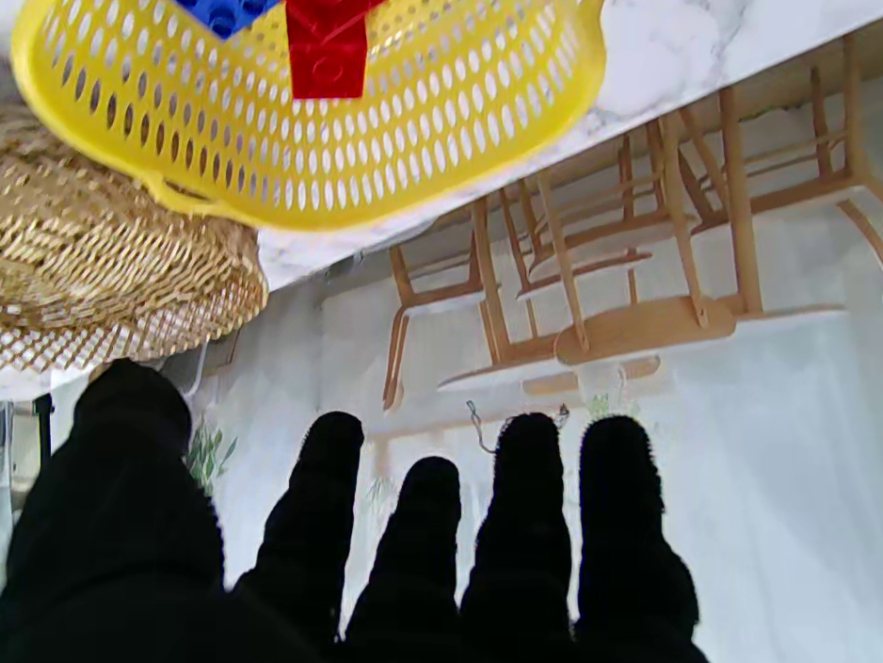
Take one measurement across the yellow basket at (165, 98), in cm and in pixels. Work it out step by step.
Physical size ≈ 18.8 cm
Edge pixels: (38, 114), (582, 114)
Size in pixels = 582 - 38 = 544 px
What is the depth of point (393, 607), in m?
0.100
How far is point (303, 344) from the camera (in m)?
0.825
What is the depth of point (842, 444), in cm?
46.2
